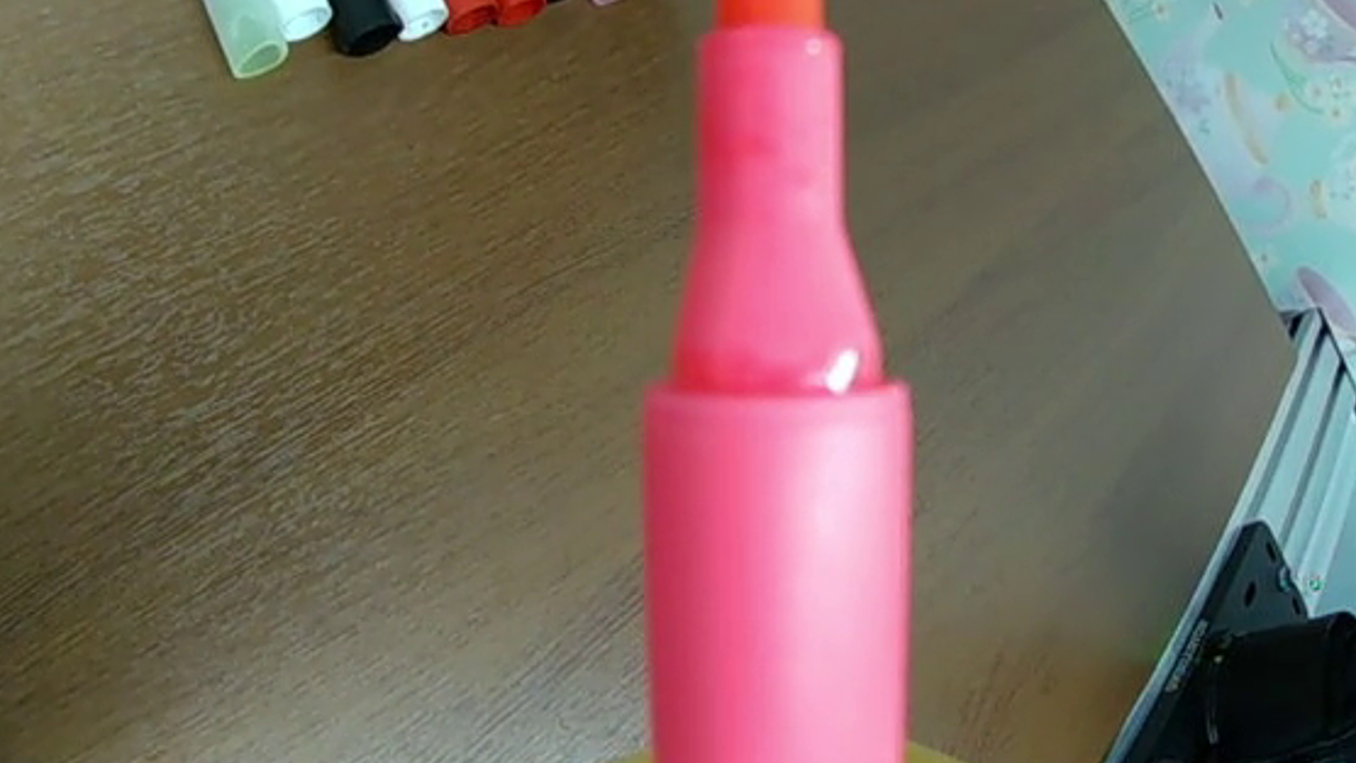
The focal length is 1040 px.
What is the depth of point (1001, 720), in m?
0.295
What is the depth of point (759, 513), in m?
0.050
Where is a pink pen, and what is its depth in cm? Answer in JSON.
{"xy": [781, 432], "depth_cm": 5.0}
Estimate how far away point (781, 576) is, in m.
0.050
